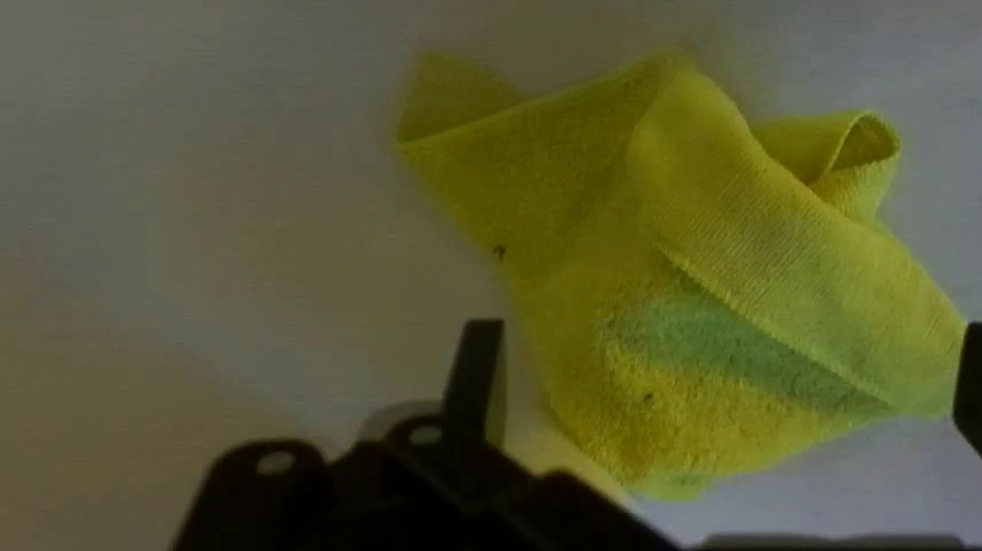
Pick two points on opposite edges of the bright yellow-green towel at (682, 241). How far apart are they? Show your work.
Actual span ≈ 16.6 cm
Edges: (627, 69), (756, 468)
Span in the image = sqrt((756 - 627)^2 + (468 - 69)^2) = 419 px
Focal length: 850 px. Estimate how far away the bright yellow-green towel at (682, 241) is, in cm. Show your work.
Distance = focal length * actual span / span in the image = 850 * 16.6 / 419 = 33.7 cm
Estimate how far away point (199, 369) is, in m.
0.446
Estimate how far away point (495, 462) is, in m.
0.109
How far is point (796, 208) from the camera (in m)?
0.289
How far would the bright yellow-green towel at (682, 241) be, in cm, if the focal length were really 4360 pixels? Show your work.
Distance = focal length * actual span / span in the image = 4360 * 16.6 / 419 = 172.7 cm
